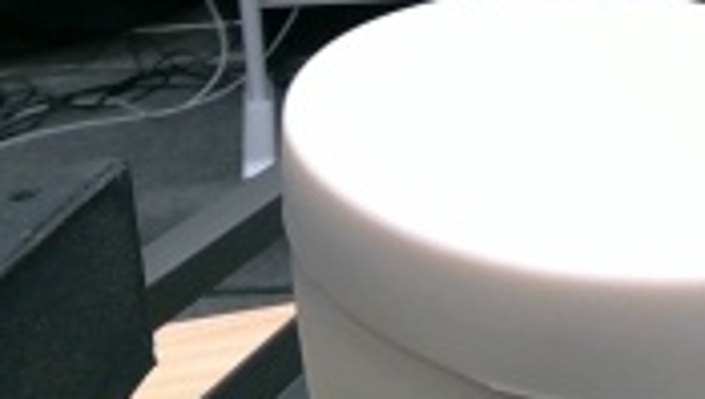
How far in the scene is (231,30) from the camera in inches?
82.87

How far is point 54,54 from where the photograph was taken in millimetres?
2167

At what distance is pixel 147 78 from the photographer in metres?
2.08

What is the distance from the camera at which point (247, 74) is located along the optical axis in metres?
1.94

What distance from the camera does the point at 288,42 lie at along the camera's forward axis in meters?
2.07

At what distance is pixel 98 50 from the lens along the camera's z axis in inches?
84.81

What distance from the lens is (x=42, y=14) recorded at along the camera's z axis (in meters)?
2.05

